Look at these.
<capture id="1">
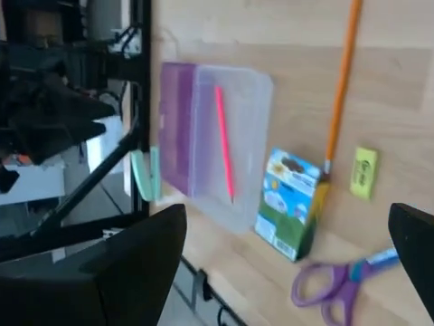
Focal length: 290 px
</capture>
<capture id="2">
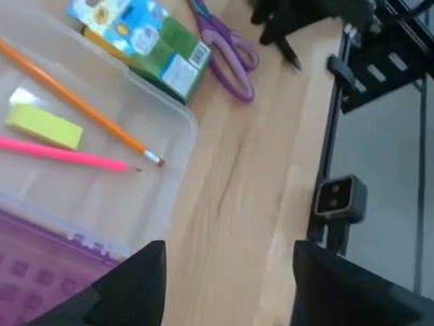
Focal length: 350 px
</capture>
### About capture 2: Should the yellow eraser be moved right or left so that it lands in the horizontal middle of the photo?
Right

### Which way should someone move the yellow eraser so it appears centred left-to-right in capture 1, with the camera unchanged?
Left

